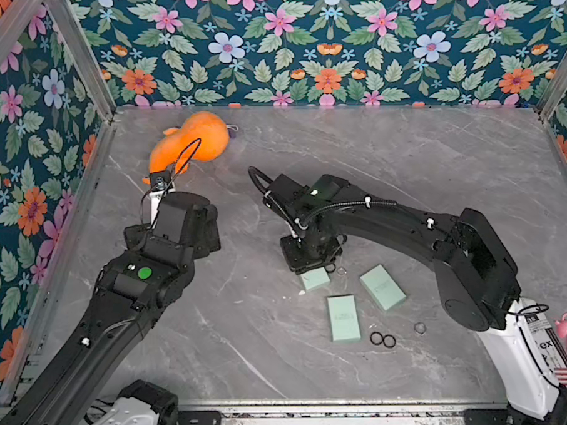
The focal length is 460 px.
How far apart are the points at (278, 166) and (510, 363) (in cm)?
67.9
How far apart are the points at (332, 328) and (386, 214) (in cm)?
33.7
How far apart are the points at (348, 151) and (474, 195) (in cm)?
31.2
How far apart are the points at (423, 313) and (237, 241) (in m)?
0.405
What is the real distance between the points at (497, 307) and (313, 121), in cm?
73.6
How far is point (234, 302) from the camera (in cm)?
90.5
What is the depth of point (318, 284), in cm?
89.5
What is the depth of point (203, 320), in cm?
87.9
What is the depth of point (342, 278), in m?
0.931
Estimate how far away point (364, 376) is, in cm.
81.7
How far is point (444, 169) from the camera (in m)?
1.109
